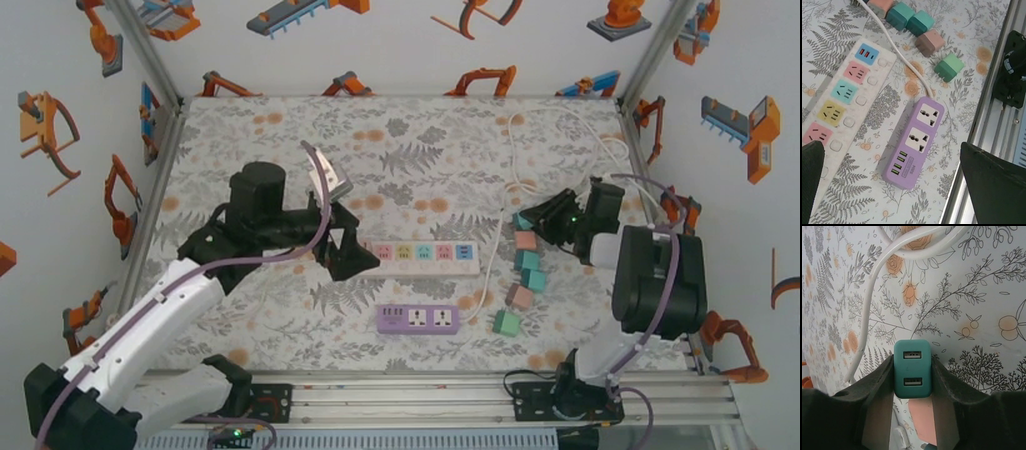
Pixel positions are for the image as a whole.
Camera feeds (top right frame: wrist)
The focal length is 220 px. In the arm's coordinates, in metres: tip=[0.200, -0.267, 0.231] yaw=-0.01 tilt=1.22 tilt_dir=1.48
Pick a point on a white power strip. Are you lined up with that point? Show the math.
White power strip: at (849, 89)
Going straight down, the gripper lands at: (862, 175)
Gap right in the picture ≈ -0.030 m
Gap up in the picture ≈ 0.133 m
Picture right, in the arm's axes = (cos(yaw), sin(yaw)) = (cos(-0.01), sin(-0.01)) = (1.000, -0.010)
Picture up, in the arm's axes = (-sin(yaw), cos(yaw)) = (0.010, 1.000)
Move = gap right × picture right + gap up × picture up = -0.030 × (1.000, -0.010) + 0.133 × (0.010, 1.000) = (-0.029, 0.133) m
Goal = tip + move = (0.200, -0.267) + (-0.029, 0.133) = (0.171, -0.134) m
Length of the move = √((-0.029)² + 0.133²) = 0.136 m
Lined up (within 0.02 m)? 0.136 ≥ 0.02, so no
